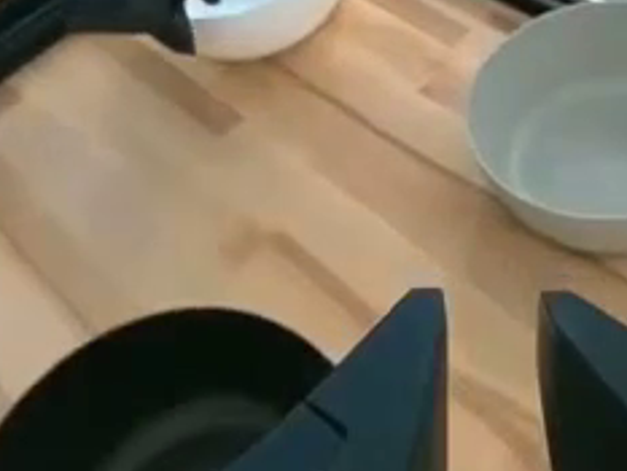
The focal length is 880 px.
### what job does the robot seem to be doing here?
It looks like some kind of bowl handling on a wooden surface, though the exact goal isn't clear.

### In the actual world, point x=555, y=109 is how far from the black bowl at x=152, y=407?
Looks like 11.7 in.

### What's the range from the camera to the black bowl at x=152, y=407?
Looks like 15.3 in.

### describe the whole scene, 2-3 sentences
The camera looks down at a light wood surface with a strip pattern. A black round bowl sits at the lower left, a pale grey-green one is at the upper right, and a white dish is cut off by the top edge next to a black object at the upper left. Two dark gripper fingers come in from the bottom, and the image is a bit blurry.

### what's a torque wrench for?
Tightening fasteners to a set torque

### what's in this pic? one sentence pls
A wrist-camera view of a wooden surface with a black bowl, a pale grey-green bowl and part of a white dish, plus dark gripper fingers at the bottom.

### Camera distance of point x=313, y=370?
13.1 in, roughly.

